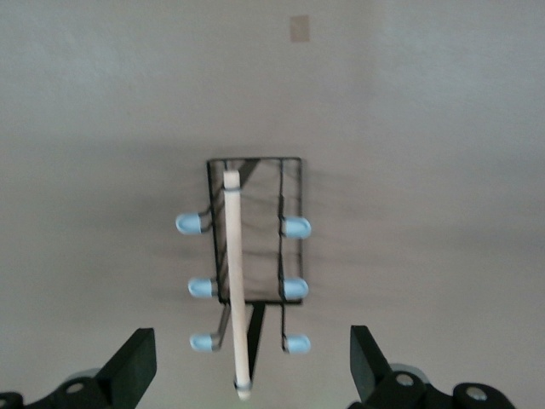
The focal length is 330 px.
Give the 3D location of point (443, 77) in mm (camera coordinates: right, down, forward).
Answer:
(211, -163, 411)

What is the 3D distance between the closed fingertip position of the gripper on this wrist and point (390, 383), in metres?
0.077

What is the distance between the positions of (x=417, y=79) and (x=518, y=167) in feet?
0.598

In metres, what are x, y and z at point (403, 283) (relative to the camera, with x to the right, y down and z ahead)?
(0.195, 0.115, 0.501)

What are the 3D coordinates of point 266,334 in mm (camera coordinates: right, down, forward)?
(-14, 210, 547)

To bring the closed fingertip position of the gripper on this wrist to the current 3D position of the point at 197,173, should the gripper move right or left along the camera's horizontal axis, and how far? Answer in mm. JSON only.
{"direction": "left", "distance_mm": 100}

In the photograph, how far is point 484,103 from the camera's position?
1.367 ft

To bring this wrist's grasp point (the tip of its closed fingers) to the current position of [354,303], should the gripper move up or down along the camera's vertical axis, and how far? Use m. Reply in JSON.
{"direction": "down", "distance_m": 0.088}

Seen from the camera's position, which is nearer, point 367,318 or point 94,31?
point 94,31

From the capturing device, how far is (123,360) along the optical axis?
121 millimetres

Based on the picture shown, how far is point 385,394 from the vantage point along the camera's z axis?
0.097 m

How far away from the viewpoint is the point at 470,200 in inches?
17.94

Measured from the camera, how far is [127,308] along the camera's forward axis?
551mm

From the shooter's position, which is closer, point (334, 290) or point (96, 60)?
point (96, 60)

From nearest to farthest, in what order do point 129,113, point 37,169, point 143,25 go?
1. point 143,25
2. point 129,113
3. point 37,169

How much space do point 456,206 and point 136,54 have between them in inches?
18.87

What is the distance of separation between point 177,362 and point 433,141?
1.784ft

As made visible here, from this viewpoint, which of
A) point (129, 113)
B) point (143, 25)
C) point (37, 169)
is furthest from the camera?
point (37, 169)

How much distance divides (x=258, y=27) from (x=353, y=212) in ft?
0.899

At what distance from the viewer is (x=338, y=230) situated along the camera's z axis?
482 mm

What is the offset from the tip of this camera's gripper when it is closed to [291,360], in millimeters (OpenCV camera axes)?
(38, 196, 395)

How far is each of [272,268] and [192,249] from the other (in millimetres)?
127

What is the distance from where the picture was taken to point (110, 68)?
1.427 ft

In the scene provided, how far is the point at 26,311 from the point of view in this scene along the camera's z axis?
0.567m

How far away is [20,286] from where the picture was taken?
1.812 feet

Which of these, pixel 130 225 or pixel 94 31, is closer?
pixel 94 31

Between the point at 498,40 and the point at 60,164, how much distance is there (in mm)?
608
